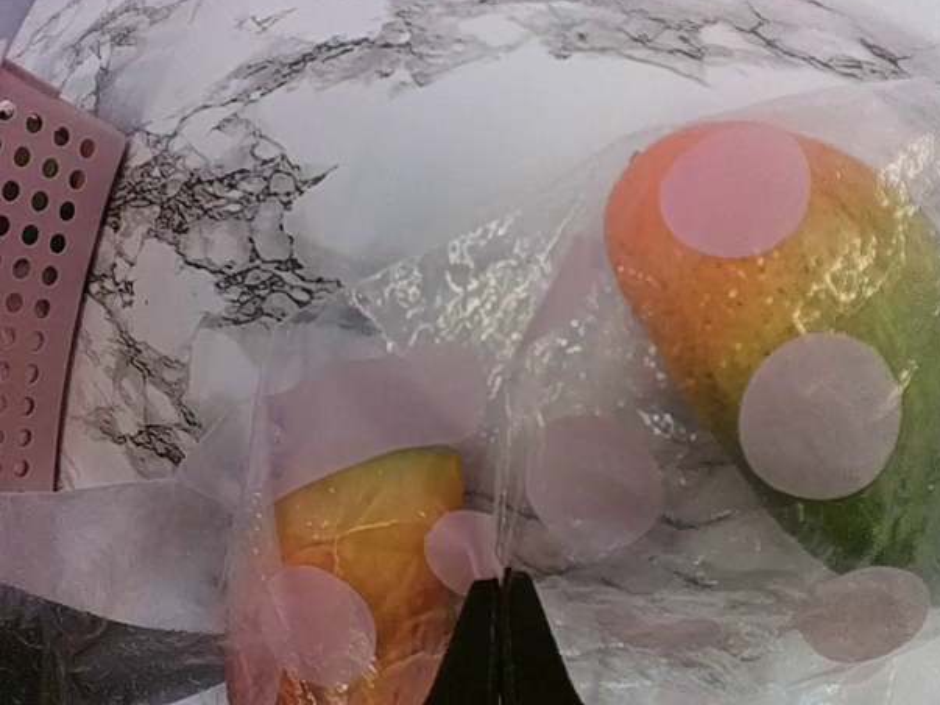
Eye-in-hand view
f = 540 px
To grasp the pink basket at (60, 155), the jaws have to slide left.
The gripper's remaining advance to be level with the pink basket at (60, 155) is 12.8 cm.
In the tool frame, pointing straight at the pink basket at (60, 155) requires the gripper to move up.
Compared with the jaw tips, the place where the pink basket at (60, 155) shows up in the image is higher.
